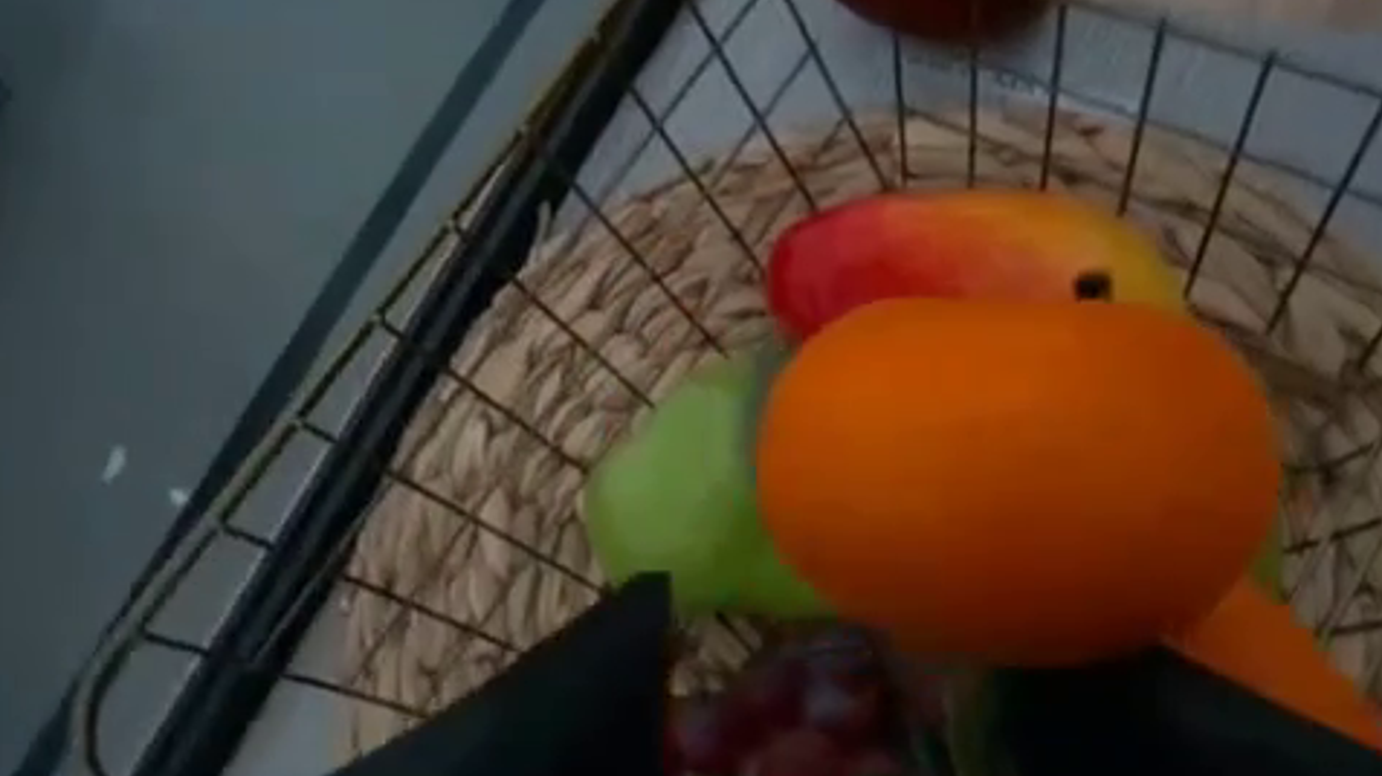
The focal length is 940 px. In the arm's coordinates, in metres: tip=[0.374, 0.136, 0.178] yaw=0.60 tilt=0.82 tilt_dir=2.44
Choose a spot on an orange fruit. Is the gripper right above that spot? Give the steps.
Orange fruit: at (1018, 470)
Going straight down, the gripper lands at: (849, 626)
Gap right in the picture ≈ 0.021 m
Gap up in the picture ≈ -0.002 m
Picture right, in the arm's axes = (cos(yaw), sin(yaw)) = (cos(0.60), sin(0.60)) = (0.825, 0.565)
Picture up, in the arm's axes = (-sin(yaw), cos(yaw)) = (-0.565, 0.825)
Move = gap right × picture right + gap up × picture up = 0.021 × (0.825, 0.565) + (-0.002) × (-0.565, 0.825) = (0.018, 0.010) m
New position = tip + move = (0.374, 0.136) + (0.018, 0.010) = (0.392, 0.146) m
Length of the move = √(0.018² + 0.010²) = 0.021 m
Lined up (within 0.02 m)? 0.021 ≥ 0.02, so no
